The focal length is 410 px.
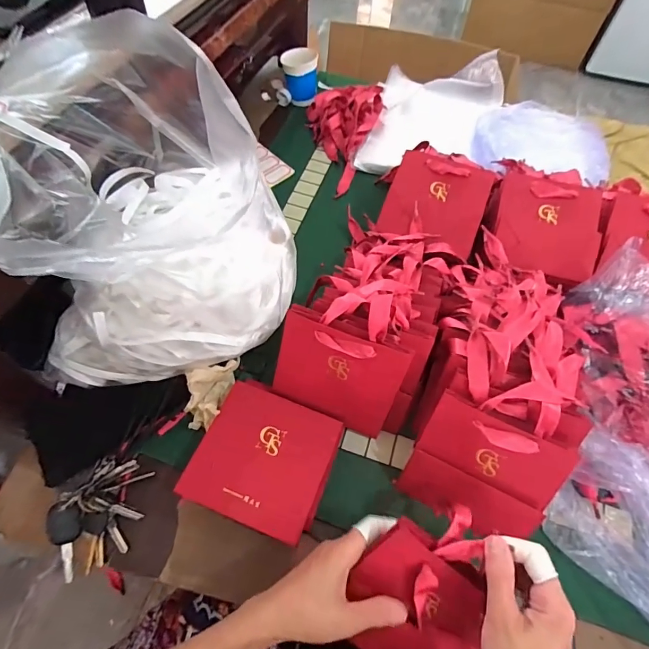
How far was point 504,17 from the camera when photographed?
185.7cm

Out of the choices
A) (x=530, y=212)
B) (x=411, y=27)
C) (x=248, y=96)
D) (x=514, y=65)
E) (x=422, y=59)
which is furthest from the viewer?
(x=411, y=27)

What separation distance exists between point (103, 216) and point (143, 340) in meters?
0.128

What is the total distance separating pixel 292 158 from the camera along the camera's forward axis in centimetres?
75.5

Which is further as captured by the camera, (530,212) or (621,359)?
(530,212)

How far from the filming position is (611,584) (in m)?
0.428

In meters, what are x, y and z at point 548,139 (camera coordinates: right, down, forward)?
(0.406, -0.336, 0.746)

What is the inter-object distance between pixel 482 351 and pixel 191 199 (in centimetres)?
33.4

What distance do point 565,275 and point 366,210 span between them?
0.323 metres

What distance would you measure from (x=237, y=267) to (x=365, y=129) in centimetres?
48.5

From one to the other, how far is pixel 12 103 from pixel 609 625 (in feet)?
2.556

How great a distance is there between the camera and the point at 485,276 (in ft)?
1.843

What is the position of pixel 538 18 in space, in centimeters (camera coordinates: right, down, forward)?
(94.9, -135.6, 182.1)

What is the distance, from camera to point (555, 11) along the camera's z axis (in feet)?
5.851

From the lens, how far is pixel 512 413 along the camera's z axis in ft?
1.348

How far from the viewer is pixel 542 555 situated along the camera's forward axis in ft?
1.097

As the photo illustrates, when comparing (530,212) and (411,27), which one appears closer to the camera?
(530,212)

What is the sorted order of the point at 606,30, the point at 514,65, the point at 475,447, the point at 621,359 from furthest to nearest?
the point at 606,30 → the point at 514,65 → the point at 621,359 → the point at 475,447

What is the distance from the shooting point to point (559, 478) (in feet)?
1.325

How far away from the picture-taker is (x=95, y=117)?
42.4cm

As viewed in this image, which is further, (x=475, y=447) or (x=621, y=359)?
(x=621, y=359)

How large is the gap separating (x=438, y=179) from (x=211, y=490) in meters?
0.517

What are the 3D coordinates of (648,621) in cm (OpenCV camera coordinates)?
(32.4, 29.7, 41.2)
